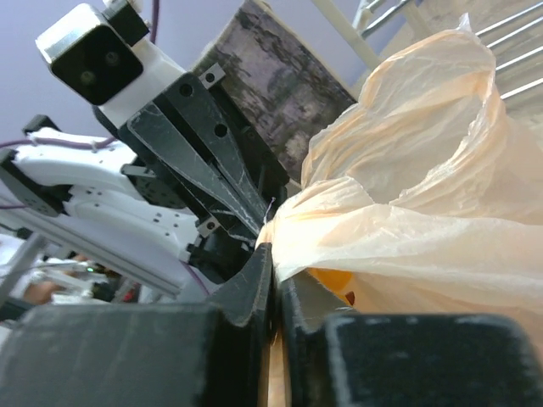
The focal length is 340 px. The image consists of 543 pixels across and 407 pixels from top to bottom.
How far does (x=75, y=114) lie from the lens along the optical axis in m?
0.662

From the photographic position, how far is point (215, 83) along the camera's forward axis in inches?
8.59

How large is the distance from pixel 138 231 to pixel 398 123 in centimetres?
43.9

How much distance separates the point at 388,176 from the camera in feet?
0.564

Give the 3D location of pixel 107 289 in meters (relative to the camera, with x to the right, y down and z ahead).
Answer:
(-0.765, 0.361, 1.481)

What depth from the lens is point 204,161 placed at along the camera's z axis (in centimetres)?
19.4

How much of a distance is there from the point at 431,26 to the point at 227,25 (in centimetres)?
46.2

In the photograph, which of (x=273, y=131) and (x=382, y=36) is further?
(x=382, y=36)

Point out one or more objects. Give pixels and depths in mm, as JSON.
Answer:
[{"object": "orange fruit", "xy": [331, 278], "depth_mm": 103}]

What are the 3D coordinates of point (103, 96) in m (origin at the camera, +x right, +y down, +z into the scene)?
(-0.106, -0.068, 0.201)

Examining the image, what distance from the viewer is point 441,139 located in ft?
0.523

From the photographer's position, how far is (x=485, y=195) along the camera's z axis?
5.43 inches

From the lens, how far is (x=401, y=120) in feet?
0.545

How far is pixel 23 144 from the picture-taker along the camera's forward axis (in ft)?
1.366

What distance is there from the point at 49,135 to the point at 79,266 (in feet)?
3.893

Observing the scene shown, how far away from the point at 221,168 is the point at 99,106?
0.091 metres

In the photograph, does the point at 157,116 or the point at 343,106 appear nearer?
the point at 157,116

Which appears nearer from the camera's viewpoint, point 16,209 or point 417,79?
point 417,79
